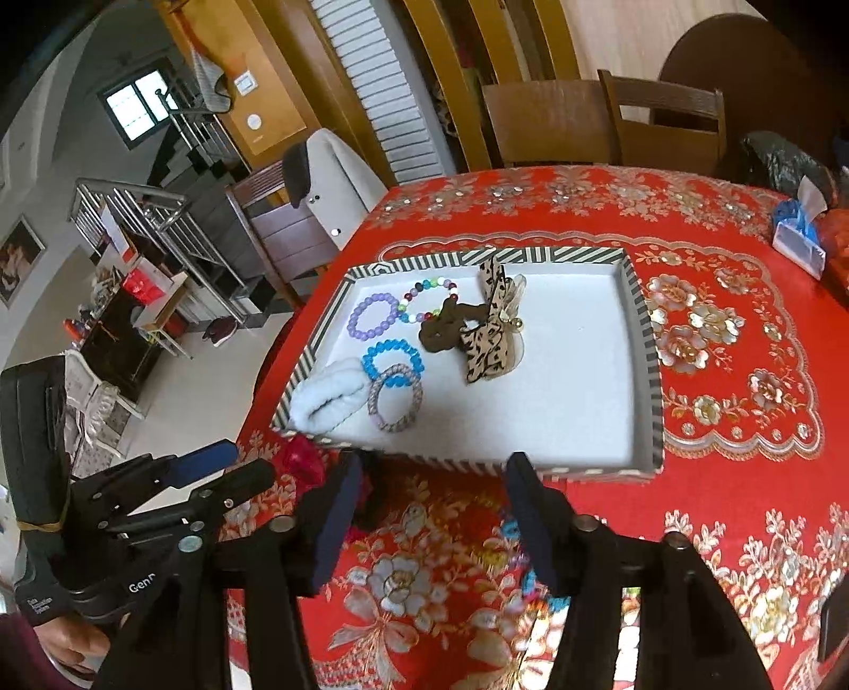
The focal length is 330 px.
Which way sideways should the striped tray located at (579, 403) move so that it sits halfway across the photo horizontally? Answer: Left.
Is the white fluffy scrunchie under 10 cm across? Write 1 for yes and 0 for no. Answer: 1
If the robot picked up the white fluffy scrunchie, would it need to carry it left or right to reach the striped tray located at (579, 403)? Answer: Right.
